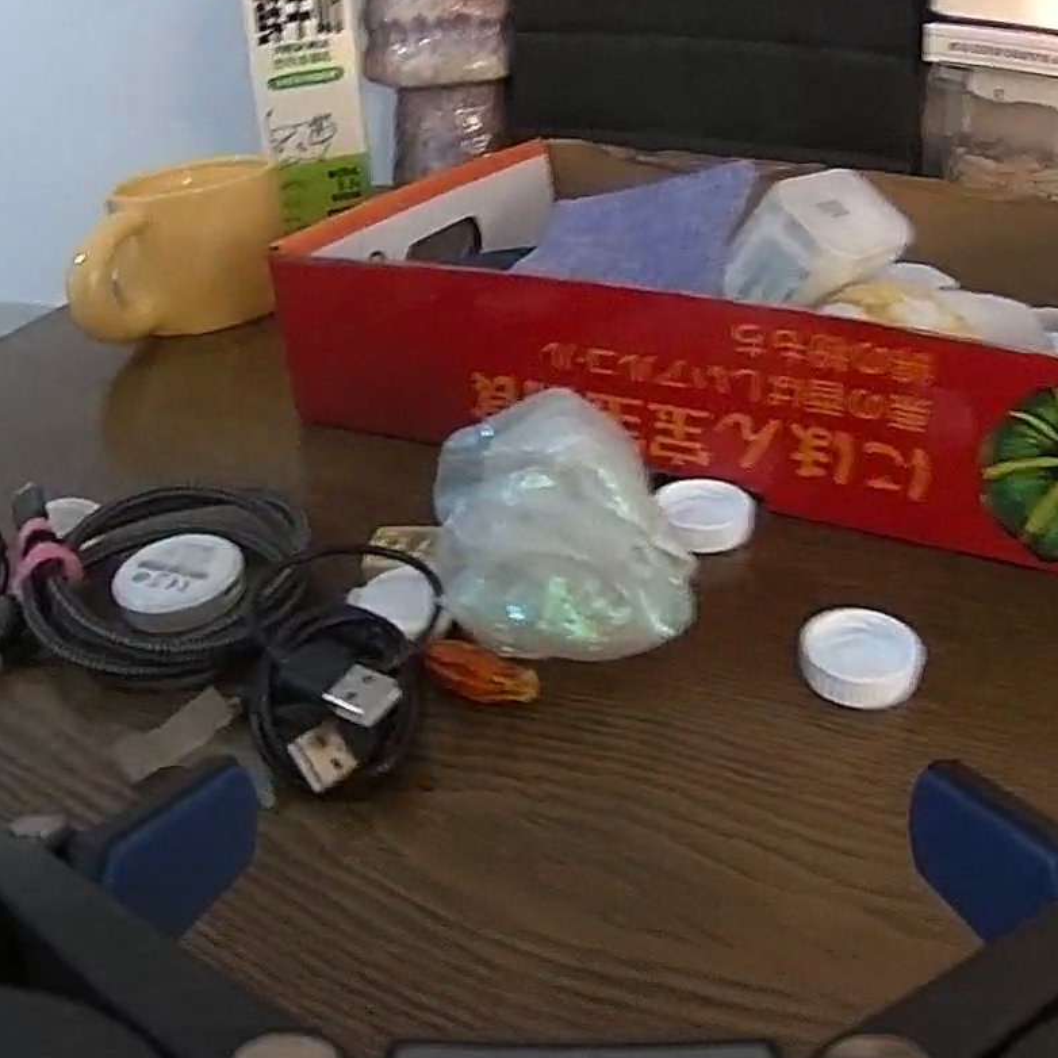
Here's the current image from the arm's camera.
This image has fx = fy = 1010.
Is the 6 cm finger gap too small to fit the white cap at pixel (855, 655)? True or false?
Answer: False.
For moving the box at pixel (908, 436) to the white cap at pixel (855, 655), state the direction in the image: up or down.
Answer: Down.
